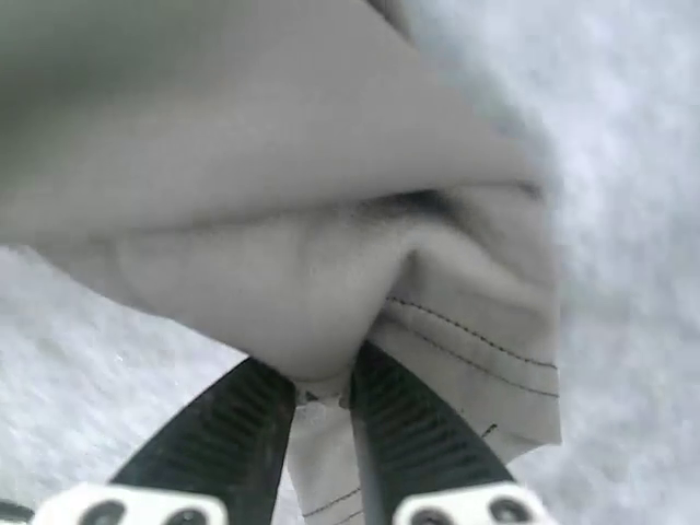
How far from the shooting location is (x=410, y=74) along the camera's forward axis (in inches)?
3.89

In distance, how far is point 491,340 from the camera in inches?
5.08

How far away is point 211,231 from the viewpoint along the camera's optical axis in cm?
11.9

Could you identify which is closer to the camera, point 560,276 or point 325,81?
point 325,81

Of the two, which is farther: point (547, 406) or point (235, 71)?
point (547, 406)

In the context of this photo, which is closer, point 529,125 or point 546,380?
point 529,125

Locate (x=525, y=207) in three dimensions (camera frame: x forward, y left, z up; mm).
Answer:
(109, -36, 12)

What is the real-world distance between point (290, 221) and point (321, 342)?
32 mm

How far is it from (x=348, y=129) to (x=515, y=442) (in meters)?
0.102

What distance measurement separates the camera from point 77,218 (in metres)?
0.118

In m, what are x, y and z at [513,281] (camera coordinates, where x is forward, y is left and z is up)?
(0.118, -0.037, -0.004)

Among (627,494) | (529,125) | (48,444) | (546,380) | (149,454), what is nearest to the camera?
(149,454)

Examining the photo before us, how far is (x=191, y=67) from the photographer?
0.103 meters

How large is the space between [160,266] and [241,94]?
0.048 meters

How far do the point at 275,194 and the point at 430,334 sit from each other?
55 mm

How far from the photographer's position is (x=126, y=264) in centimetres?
12.4

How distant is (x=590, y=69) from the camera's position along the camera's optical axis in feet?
0.325

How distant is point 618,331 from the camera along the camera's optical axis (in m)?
0.132

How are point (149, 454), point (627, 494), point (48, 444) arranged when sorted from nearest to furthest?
point (149, 454) → point (627, 494) → point (48, 444)

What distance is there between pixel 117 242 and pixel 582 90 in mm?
112

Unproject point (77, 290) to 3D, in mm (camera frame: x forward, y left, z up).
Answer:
(145, 83, -8)

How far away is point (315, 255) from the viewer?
0.120 metres

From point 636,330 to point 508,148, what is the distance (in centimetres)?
6.5
